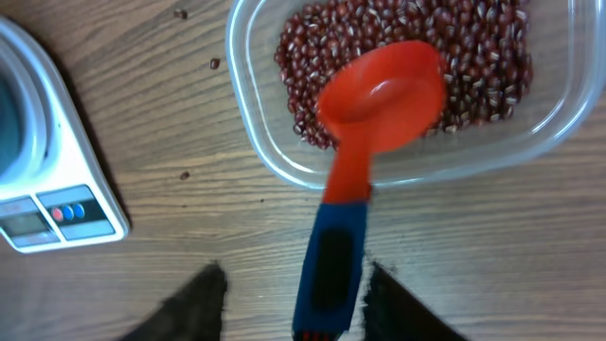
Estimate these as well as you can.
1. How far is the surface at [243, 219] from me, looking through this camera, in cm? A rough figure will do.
27
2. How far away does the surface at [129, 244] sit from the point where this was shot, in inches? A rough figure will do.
12
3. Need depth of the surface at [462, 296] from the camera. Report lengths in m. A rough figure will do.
0.24
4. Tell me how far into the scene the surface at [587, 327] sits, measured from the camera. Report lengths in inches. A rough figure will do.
9
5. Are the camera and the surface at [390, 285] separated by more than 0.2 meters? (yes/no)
No.
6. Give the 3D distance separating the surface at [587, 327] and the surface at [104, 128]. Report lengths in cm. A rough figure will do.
42
